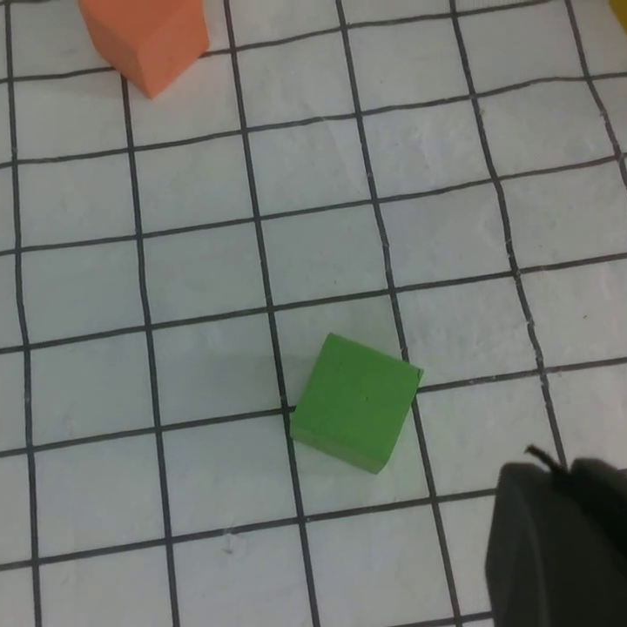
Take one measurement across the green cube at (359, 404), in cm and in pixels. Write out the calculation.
Actual size ≈ 3.5 cm
Opposite edges: (307, 382), (403, 424)
Size in the image = √((403 − 307)² + (424 − 382)²) = 105 px
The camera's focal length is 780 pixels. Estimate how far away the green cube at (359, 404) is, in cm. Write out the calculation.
Distance = focal length × actual size / size in the image = 780 × 3.5 / 105 = 26.0 cm
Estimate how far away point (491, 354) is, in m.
0.301
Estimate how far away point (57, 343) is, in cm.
30.6
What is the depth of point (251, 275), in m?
0.313
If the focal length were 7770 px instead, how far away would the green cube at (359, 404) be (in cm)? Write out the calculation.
Distance = focal length × actual size / size in the image = 7770 × 3.5 / 105 = 259.0 cm
